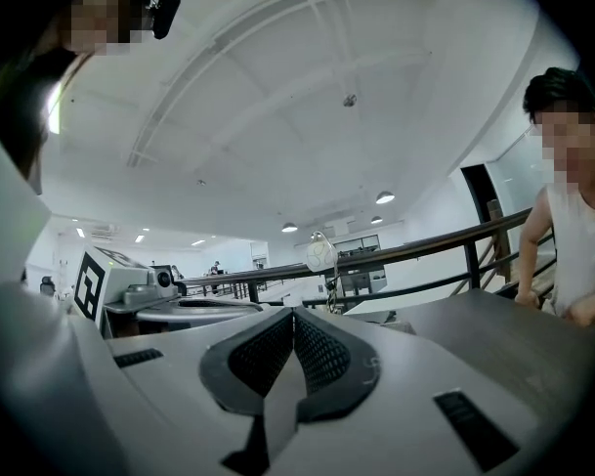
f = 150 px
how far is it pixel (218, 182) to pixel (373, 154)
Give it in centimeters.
Looks like 410.6 centimeters.
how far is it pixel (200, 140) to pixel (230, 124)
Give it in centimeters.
Looks like 65.9 centimeters.
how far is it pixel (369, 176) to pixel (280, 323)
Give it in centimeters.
Looks like 503.5 centimeters.
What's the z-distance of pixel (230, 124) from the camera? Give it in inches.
Looks like 83.2 inches.
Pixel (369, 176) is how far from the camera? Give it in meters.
The camera is 4.145 meters from pixel (369, 176).
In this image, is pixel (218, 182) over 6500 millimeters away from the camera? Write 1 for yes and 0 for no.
0
